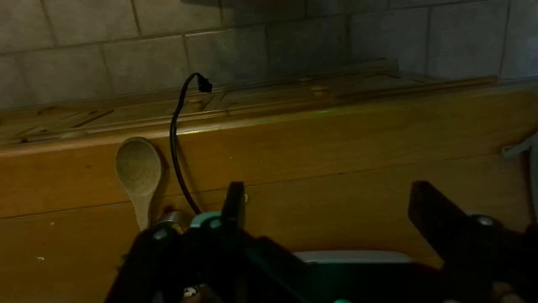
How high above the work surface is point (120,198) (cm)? About 0.0 cm
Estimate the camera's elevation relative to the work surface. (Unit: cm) About 37.3 cm
